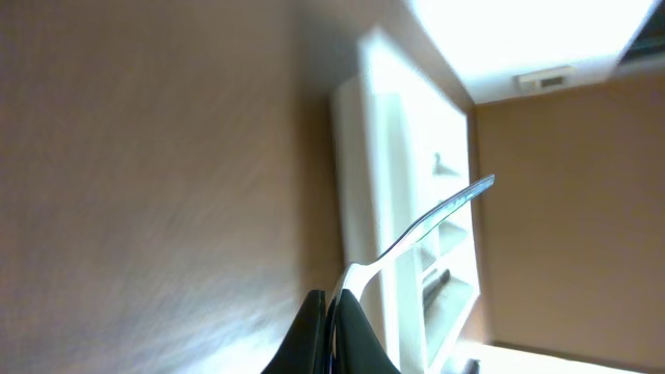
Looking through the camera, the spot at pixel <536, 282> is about 1.02 m away.
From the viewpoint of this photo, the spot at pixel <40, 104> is 0.12 m away.
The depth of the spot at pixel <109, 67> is 0.14 m.
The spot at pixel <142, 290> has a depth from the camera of 0.15 m.
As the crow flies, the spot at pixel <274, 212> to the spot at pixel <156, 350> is 0.10 m.
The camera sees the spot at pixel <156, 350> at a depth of 0.15 m.
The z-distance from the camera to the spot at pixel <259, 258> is 0.21 m.
